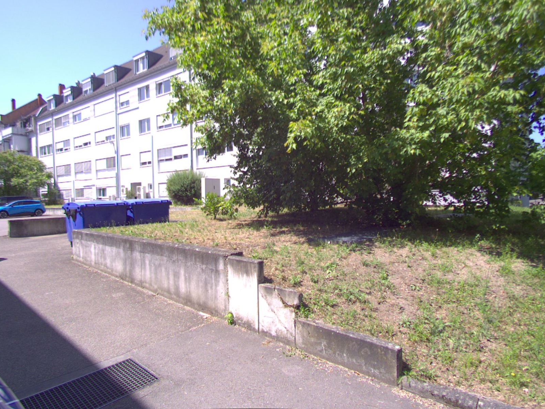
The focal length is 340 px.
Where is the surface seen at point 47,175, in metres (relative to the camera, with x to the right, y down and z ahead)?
(-29.62, -3.74, 43.20)

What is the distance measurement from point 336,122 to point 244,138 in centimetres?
216

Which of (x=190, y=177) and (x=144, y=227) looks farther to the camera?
(x=190, y=177)

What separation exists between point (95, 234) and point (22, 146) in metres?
53.2

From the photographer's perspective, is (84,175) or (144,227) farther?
(84,175)

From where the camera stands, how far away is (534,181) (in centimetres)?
553

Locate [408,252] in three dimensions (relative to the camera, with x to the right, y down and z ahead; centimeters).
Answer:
(175, 59, 450)

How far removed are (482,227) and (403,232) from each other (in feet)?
4.50

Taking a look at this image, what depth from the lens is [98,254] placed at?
6492 millimetres

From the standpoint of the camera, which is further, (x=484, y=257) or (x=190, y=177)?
(x=190, y=177)

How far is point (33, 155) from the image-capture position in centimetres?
4740

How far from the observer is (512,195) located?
5.32 meters

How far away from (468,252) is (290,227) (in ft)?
10.2

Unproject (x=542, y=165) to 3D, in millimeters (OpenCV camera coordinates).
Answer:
(4369, -618, 5766)

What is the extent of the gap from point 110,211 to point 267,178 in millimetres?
3971

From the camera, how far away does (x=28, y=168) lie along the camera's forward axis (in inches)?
1622

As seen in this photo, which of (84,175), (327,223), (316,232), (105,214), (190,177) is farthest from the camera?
(84,175)

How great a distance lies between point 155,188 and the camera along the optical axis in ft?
103

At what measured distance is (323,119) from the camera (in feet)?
17.1

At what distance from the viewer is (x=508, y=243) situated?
5052mm

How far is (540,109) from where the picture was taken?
590 cm

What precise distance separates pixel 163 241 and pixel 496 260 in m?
4.41

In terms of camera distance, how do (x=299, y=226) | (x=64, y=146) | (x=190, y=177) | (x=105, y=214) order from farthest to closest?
(x=64, y=146), (x=190, y=177), (x=105, y=214), (x=299, y=226)
